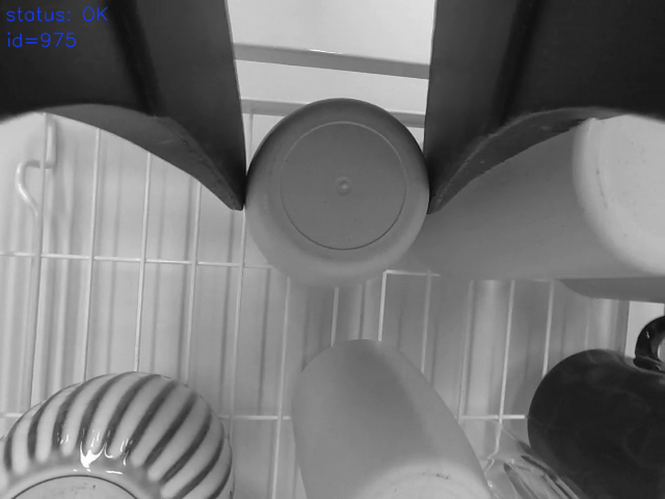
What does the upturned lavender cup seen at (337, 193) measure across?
0.056 m
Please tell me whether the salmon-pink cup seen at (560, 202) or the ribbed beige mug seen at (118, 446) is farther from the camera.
the ribbed beige mug
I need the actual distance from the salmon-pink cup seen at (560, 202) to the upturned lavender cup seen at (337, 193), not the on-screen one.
0.061 m
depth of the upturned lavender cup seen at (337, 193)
0.121 m
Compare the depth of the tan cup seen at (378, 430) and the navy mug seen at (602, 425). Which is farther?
the navy mug
